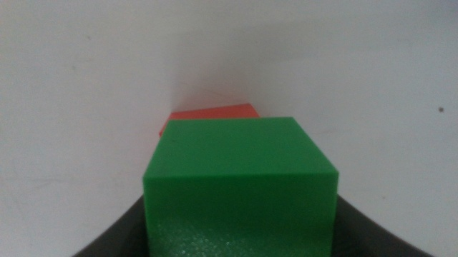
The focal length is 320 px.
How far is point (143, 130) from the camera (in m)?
0.199
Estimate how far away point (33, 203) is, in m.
0.204
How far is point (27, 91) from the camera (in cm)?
18.9
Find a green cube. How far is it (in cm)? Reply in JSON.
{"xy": [240, 178], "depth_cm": 8.6}
